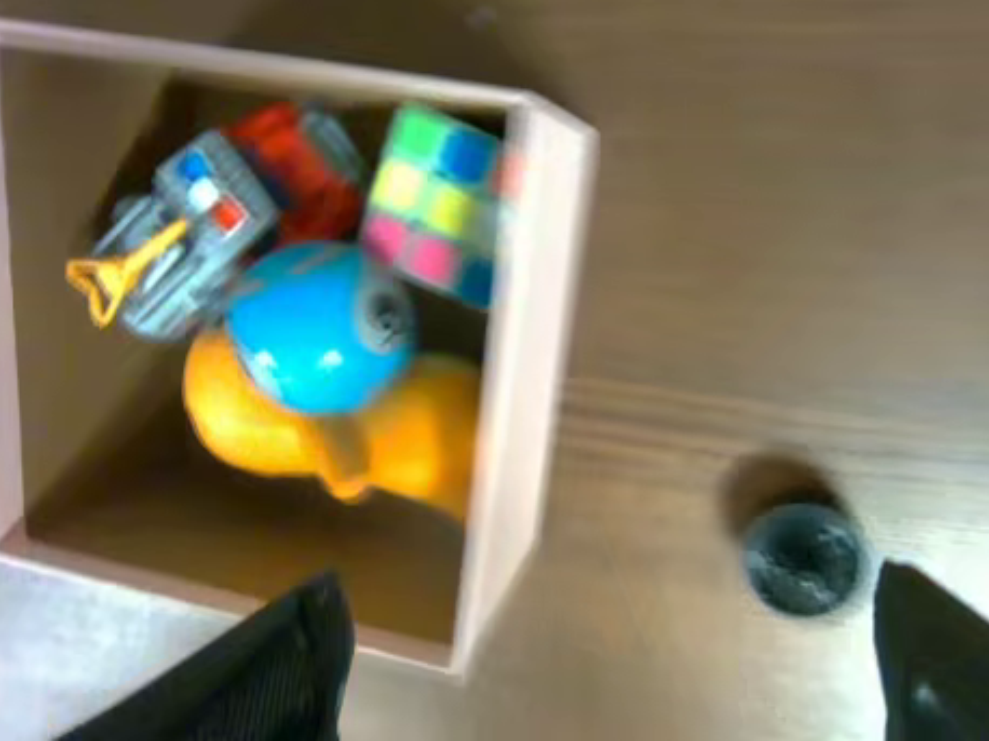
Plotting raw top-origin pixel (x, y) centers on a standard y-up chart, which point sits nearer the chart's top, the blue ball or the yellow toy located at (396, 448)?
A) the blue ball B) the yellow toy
B
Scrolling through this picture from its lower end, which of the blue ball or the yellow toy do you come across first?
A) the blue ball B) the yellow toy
B
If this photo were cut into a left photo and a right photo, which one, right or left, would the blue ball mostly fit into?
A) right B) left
B
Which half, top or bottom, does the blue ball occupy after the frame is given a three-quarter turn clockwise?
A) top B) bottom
B
